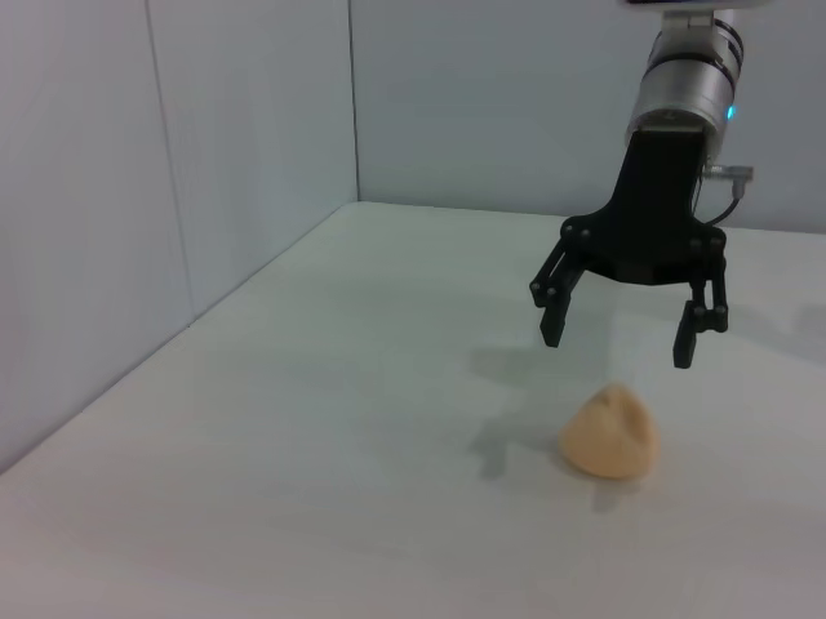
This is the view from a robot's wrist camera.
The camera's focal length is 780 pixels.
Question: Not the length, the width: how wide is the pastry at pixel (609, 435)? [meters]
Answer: Approx. 0.056 meters.

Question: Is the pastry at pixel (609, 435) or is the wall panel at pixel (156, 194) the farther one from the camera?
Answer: The wall panel.

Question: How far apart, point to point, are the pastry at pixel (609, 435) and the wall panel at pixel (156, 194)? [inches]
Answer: Approx. 15.0 inches.

